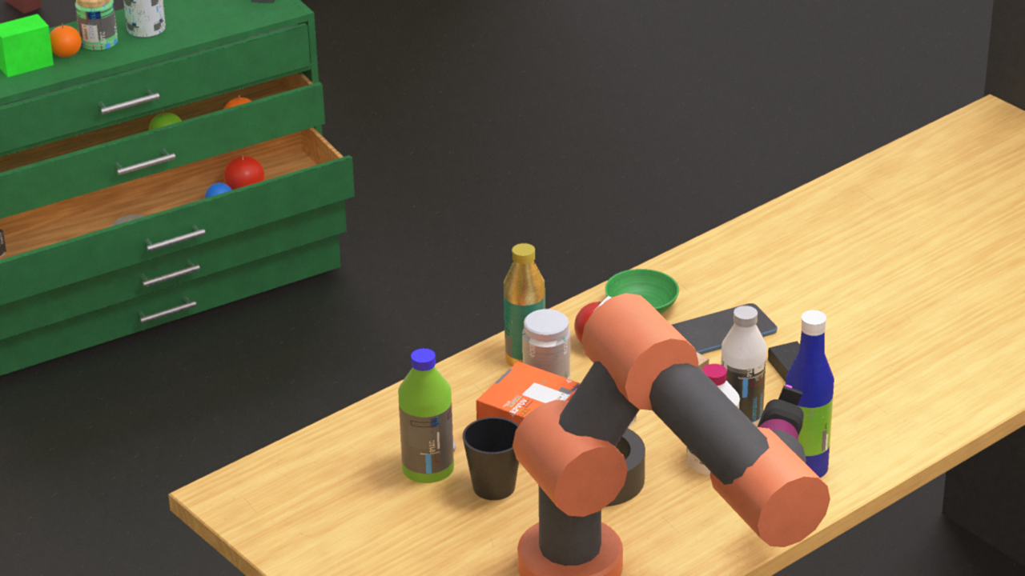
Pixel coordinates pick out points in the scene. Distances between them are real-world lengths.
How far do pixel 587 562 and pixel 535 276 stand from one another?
1.564ft

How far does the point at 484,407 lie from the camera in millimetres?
3252

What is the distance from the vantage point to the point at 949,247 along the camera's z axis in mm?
3647

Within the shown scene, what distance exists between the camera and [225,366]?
491.3 cm

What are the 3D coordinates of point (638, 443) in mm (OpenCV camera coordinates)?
(159, 197, 3194)

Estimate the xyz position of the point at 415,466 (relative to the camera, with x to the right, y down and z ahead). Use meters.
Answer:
(-0.123, 0.226, 3.201)

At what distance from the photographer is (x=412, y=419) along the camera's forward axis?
10.368 ft

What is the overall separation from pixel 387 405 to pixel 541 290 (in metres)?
0.255

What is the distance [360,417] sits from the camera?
3.330 m

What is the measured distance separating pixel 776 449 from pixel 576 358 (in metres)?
0.591

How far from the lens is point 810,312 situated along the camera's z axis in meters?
3.108

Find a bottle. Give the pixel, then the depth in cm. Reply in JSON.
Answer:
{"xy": [426, 421], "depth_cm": 315.7}

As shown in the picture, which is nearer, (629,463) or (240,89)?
(629,463)

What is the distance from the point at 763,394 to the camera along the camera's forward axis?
10.745 feet

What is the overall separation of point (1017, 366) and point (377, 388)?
5.651 feet

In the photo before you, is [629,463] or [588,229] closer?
[629,463]

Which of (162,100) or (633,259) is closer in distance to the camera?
(162,100)

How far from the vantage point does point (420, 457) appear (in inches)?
125.57
